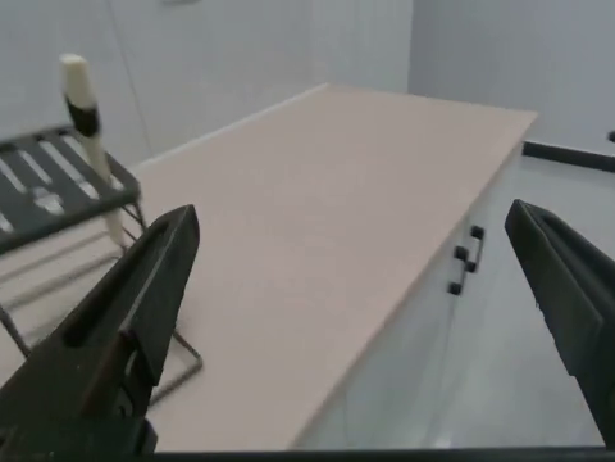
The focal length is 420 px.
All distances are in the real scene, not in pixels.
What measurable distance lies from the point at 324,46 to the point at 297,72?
0.136m

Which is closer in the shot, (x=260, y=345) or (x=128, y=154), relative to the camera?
(x=260, y=345)

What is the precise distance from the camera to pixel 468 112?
0.964 m

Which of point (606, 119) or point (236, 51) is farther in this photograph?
point (606, 119)

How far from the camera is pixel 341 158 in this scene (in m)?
0.779

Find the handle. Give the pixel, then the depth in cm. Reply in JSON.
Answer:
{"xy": [81, 103], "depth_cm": 28.9}

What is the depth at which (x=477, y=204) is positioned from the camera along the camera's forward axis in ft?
2.138

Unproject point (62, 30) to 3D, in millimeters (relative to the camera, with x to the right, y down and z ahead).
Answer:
(-361, -295, 626)

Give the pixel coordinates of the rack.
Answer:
[5, 191]

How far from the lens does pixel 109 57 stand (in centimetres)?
69.3

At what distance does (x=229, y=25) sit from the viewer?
87.1 cm

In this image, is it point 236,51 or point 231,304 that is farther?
point 236,51

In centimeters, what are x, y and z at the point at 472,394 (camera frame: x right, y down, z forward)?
(46.2, 45.9, 114.3)

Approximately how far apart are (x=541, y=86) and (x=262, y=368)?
2.011m

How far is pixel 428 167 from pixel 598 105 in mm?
1583

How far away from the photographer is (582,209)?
1732 millimetres

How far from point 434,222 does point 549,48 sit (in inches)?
65.99

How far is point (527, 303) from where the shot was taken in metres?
1.417

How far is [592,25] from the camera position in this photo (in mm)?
1653
